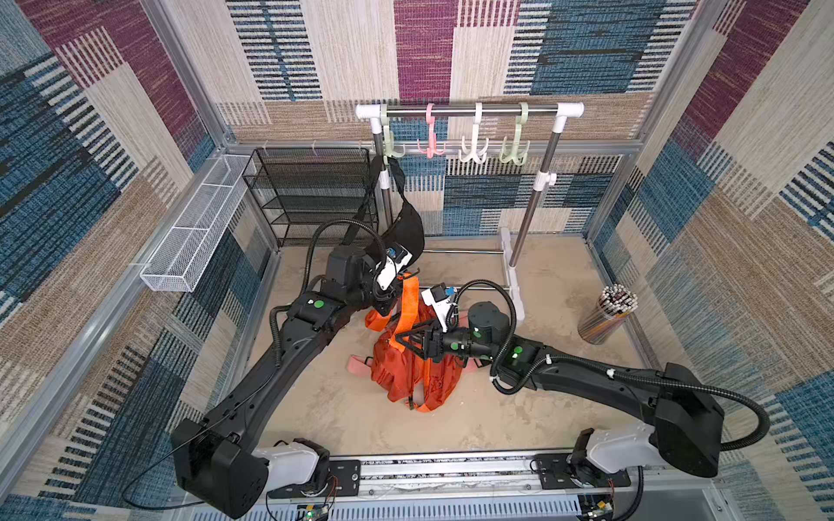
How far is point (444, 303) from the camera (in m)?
0.65
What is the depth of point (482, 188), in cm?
111.5
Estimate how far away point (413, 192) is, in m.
1.12
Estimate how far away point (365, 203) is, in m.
0.85
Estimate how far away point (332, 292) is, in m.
0.57
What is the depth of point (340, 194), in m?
1.12
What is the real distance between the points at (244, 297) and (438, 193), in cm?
72.1
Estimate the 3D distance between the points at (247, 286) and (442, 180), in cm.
72.8
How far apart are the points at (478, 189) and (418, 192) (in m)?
0.20
